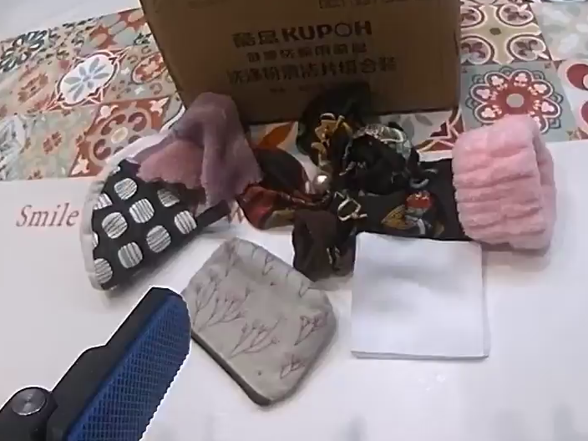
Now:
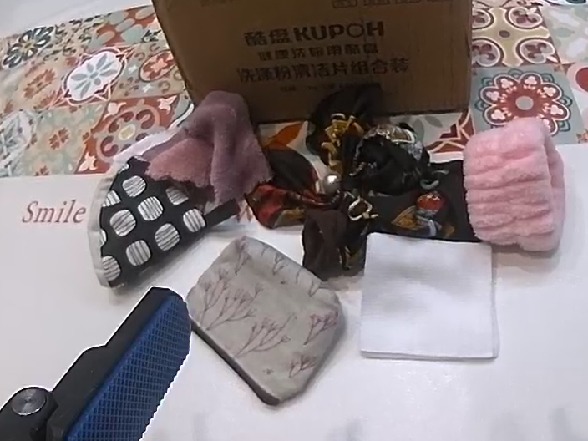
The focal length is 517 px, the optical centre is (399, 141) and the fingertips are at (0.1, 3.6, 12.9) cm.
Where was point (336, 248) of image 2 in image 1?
[325, 249]
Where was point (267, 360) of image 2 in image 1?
[258, 361]
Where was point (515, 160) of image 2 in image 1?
[504, 159]
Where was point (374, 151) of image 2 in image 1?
[363, 151]
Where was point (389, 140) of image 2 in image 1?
[378, 140]
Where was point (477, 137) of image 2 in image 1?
[466, 135]
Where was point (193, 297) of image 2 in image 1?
[186, 299]
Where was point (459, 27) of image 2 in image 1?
[447, 26]
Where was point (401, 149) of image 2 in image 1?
[390, 148]
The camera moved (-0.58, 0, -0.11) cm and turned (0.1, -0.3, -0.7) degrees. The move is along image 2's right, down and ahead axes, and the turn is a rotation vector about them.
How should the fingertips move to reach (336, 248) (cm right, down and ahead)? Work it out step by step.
Match in image 1: (325, 249)
Lens distortion: small
Without the rotation = (325, 249) rotated by (-0.1, 0.3, 0.7) degrees = (326, 249)
Shift in x = 326 − 336 = -10 px
Pixels from centre = 326 − 399 = -73 px
Depth = (focal length × move right − pixels from centre × move ahead) ÷ shift = (517 × (-0.58) − (-73) × (-0.11)) ÷ (-10) = (-299.86 − 8.03) ÷ (-10) = -307.89 ÷ (-10) = 30.8 cm
Right of the camera ≈ -3.9 cm
Down from the camera ≈ 6.5 cm
Offset = (right, down, depth) − fingertips = (-3.9, 6.5, 30.8) − (0.1, 3.6, 12.9) = (-4.0, 2.9, 17.9) cm
Would the fingertips close on that exact spot? no
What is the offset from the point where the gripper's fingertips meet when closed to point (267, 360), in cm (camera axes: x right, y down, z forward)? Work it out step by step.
Match in image 1: (258, 361)
Lens distortion: too large to triangulate
Estimated depth ≈ 28.6 cm
Right of the camera ≈ -8.0 cm
Down from the camera ≈ 13.3 cm
Offset = (right, down, depth) − fingertips = (-8.0, 13.3, 28.6) − (0.1, 3.6, 12.9) = (-8.1, 9.7, 15.7) cm
Would the fingertips close on that exact spot? no
